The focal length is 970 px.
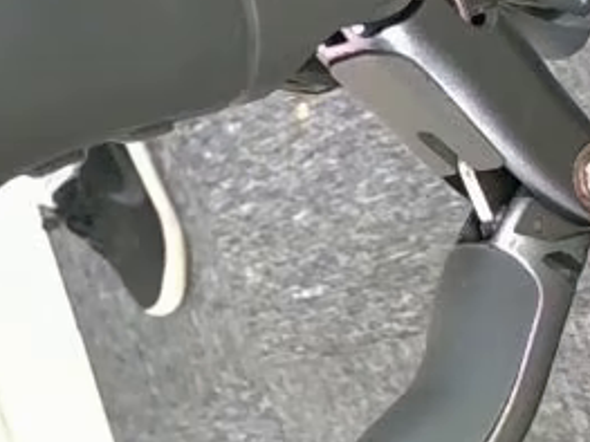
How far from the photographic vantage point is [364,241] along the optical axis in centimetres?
104.1

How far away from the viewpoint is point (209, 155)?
1200mm

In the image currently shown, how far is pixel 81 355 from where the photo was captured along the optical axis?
59.42 inches

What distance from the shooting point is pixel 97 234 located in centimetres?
135.5

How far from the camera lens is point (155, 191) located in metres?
1.269

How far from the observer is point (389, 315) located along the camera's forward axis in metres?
1.034

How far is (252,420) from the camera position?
122.8 centimetres

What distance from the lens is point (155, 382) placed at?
1354 millimetres

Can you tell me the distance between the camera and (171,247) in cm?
126.5
